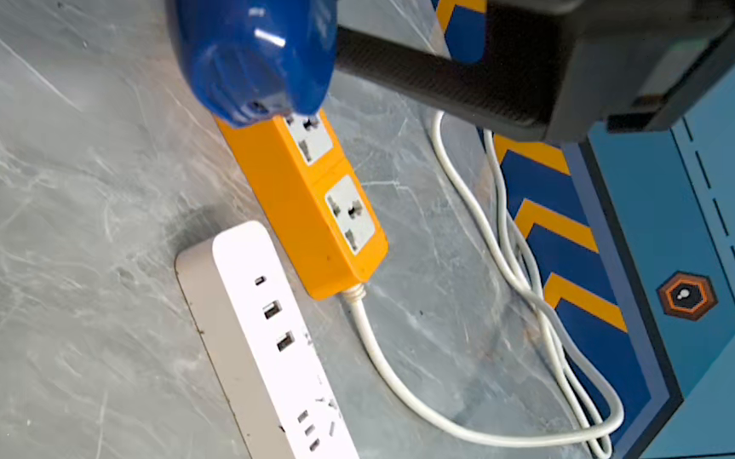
Question: What's the z-distance of the blue shaver at (249, 29) from the camera?
1) 11.4 centimeters
2) 16.9 centimeters
Answer: 1)

Question: how far is the spot at pixel (310, 357) from the spot at pixel (23, 399) in real life
1) 63.9 centimeters
2) 37.3 centimeters
3) 21.7 centimeters
4) 12.7 centimeters
Answer: 4)

Question: Let me know whether the spot at pixel (310, 357) is farther from the camera than 50 centimeters.
1) No
2) Yes
Answer: 1)

Question: At what distance from the camera does the spot at pixel (23, 399) appear?
1) 33.6 centimeters
2) 69.9 centimeters
3) 16.2 centimeters
4) 145.3 centimeters
Answer: 3)

Question: Tell me which of the spot at pixel (491, 427) and the spot at pixel (513, 164) is more distant from the lens.
1) the spot at pixel (491, 427)
2) the spot at pixel (513, 164)
Answer: 2)

Question: If you stretched a string from the spot at pixel (491, 427) straight to the blue shaver at (249, 29), how long would it be?
1) 40.2 centimeters
2) 10.4 centimeters
3) 20.4 centimeters
Answer: 1)

Question: distance from camera to the spot at pixel (196, 410)?
1) 8.3 centimeters
2) 13.6 centimeters
3) 5.1 centimeters
4) 22.2 centimeters
Answer: 4)

Question: Tell me the distance between the spot at pixel (703, 183) and the spot at pixel (486, 240).
1) 22.6 centimeters
2) 41.1 centimeters
Answer: 1)

